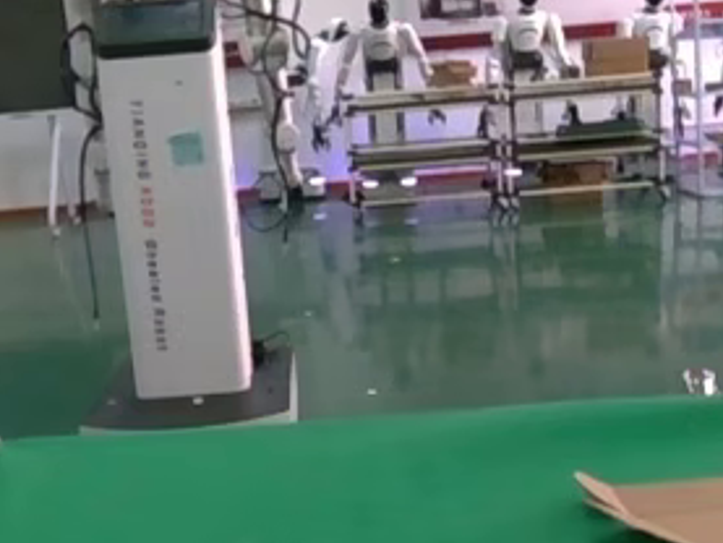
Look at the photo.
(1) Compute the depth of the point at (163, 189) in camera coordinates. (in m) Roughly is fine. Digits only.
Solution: 2.68
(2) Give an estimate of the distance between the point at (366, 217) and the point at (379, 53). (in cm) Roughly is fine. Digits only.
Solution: 106
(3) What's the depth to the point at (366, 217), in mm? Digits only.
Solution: 5783
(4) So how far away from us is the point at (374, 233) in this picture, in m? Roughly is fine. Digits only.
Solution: 5.46
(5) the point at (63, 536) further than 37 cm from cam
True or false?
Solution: True
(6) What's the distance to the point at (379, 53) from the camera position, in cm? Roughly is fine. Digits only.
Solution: 617
